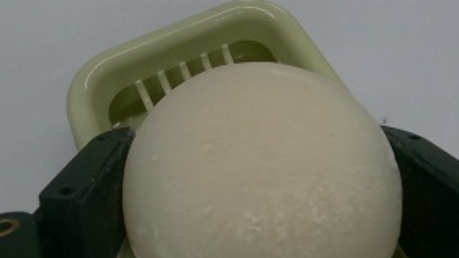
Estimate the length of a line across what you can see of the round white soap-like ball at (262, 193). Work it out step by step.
Real span ≈ 5.9 cm
Edge pixels: (124, 193), (401, 193)
Span in pixels = 401 - 124 = 277 px
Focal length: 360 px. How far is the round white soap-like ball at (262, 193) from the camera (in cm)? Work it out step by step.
Distance = focal length · real span / span in pixels = 360 · 5.9 / 277 = 7.7 cm
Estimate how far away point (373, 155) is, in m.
0.076
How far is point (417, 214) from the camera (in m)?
0.079
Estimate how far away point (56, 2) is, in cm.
17.6
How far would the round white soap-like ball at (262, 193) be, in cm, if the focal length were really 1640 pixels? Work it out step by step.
Distance = focal length · real span / span in pixels = 1640 · 5.9 / 277 = 34.9 cm
